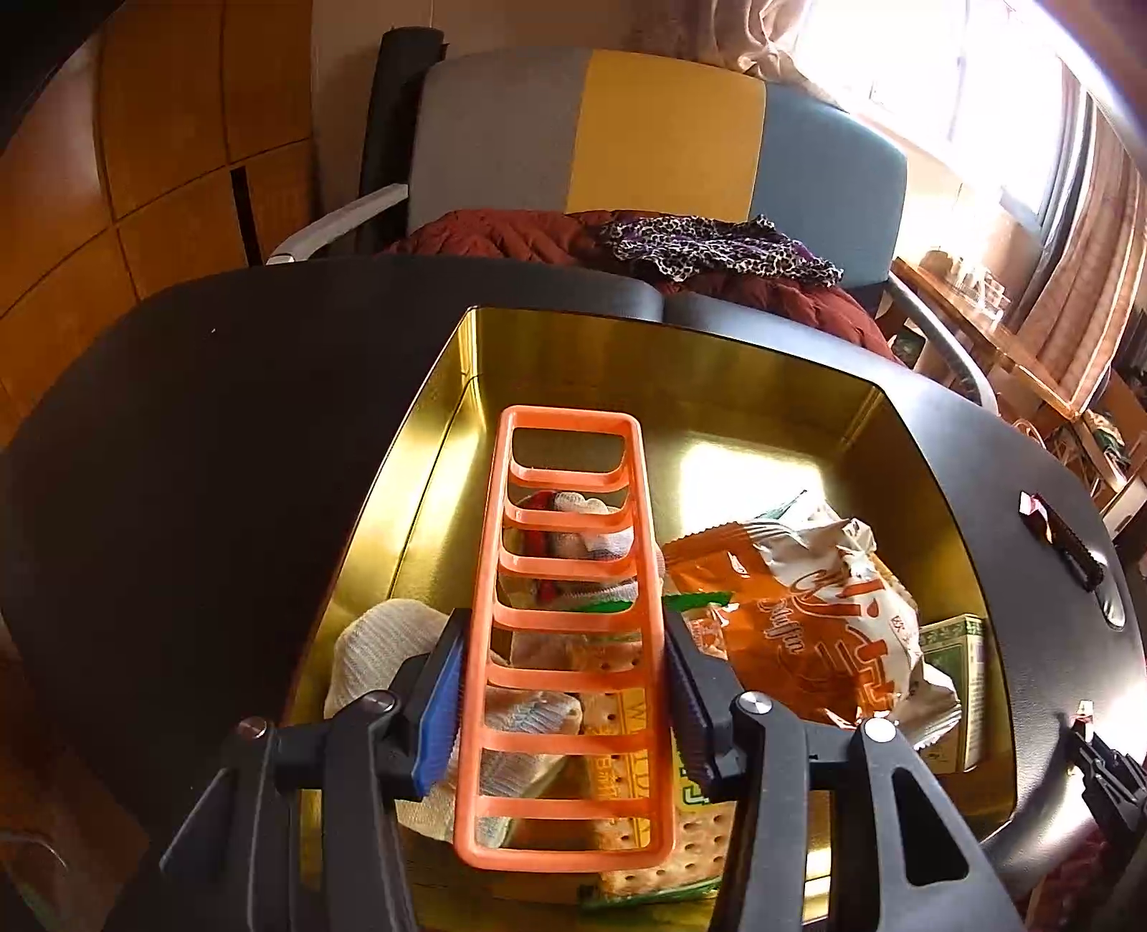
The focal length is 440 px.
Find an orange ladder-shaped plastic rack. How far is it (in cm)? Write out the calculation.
Position in the image: (643, 616)
Edges: (469, 635), (664, 646)
Size in the image = √((664 − 469)² + (646 − 635)²) = 195 px
Real size ≈ 4.8 cm
Distance from the camera = focal length × real size / size in the image = 440 × 4.8 / 195 = 10.8 cm
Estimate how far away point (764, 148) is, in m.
0.62
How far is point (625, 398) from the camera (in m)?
0.27
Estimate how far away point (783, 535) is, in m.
0.16
